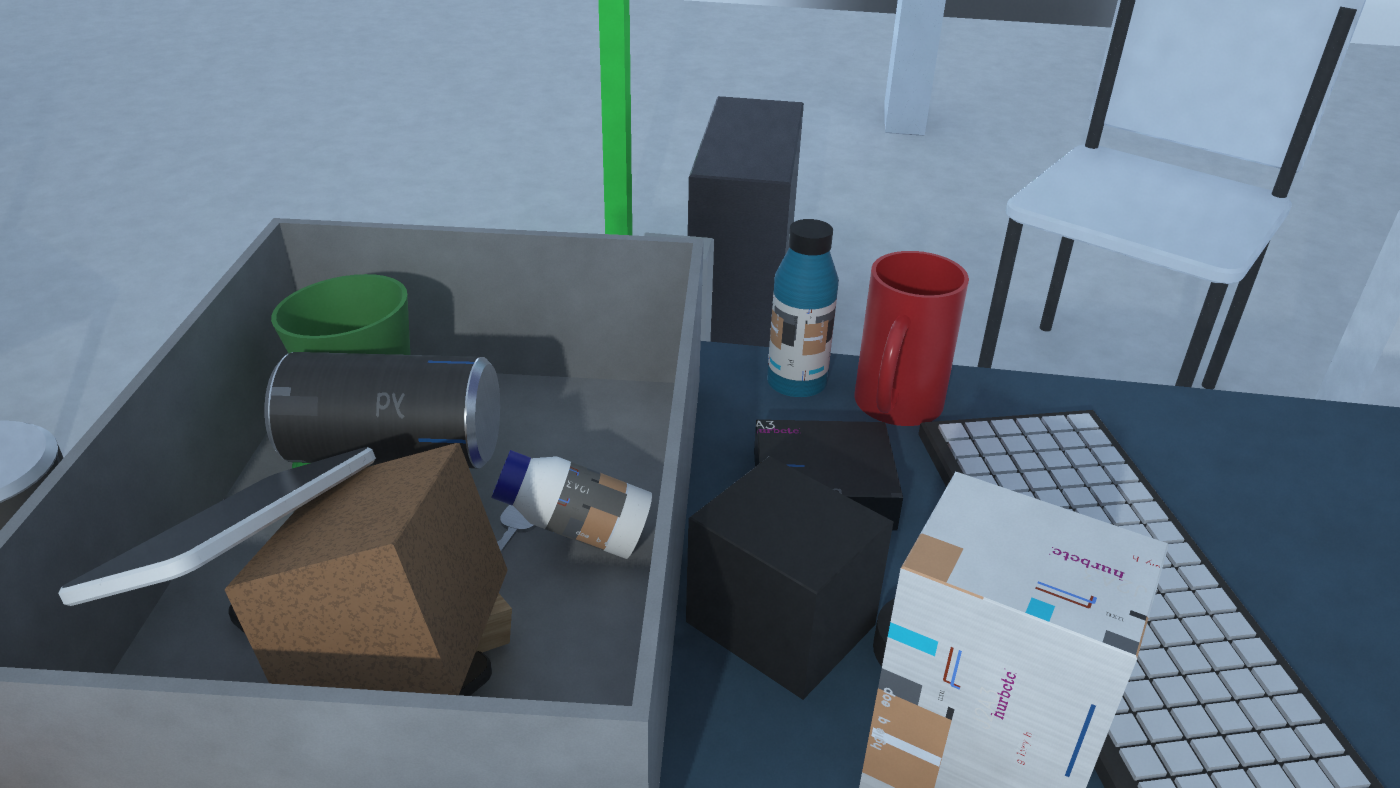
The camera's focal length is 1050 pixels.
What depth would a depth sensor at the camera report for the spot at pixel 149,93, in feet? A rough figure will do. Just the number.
12

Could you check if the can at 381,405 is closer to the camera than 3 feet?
Yep.

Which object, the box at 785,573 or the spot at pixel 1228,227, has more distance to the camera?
spot at pixel 1228,227

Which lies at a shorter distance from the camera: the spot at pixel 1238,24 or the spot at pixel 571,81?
spot at pixel 1238,24

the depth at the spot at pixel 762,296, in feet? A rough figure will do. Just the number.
7

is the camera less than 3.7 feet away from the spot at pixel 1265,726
Yep.

